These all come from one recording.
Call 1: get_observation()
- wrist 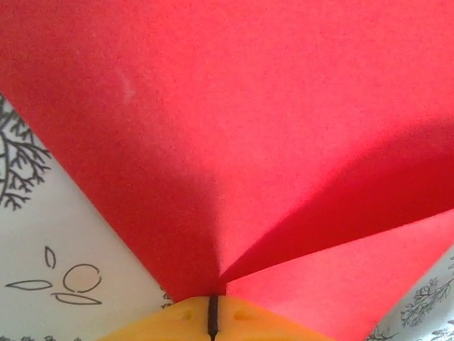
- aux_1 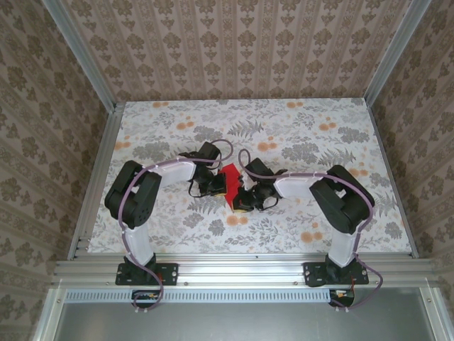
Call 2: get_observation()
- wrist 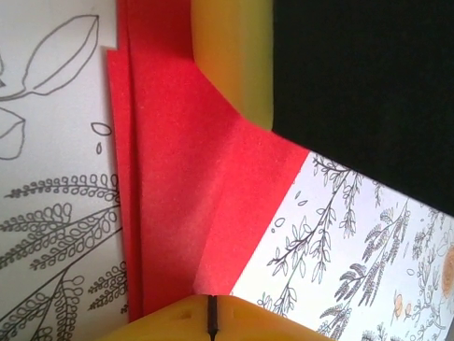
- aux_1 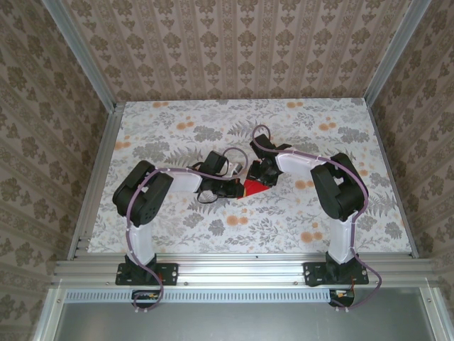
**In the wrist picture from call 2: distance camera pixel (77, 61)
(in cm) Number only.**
6.9

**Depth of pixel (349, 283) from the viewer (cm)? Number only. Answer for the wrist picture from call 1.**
11.5

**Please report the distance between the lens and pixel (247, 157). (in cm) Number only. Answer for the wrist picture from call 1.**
8.0

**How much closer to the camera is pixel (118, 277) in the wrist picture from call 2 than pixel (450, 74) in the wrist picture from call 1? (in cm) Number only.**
2.2

